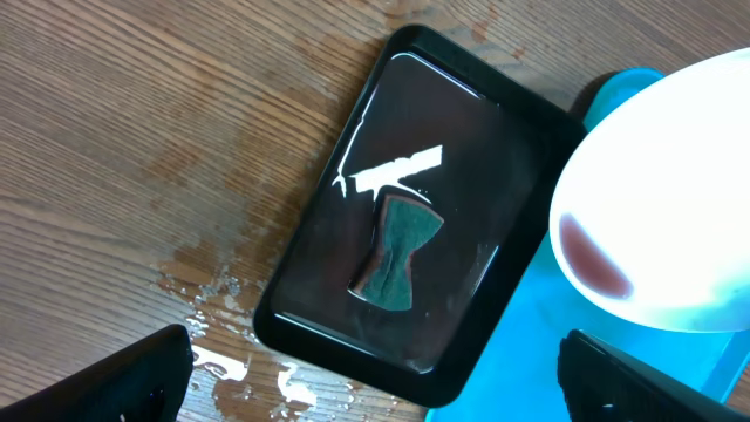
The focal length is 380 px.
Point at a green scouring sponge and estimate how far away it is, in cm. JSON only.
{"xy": [410, 223], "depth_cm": 30.8}
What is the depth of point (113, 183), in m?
0.30
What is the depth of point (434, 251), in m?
0.34
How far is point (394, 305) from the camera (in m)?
0.33
